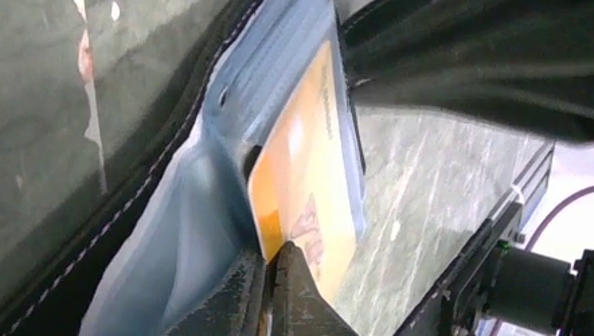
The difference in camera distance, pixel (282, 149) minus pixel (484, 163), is -291 millimeters.
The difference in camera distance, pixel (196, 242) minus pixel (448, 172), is -222 millimeters.
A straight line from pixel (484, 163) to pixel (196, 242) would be 340 millimeters long.
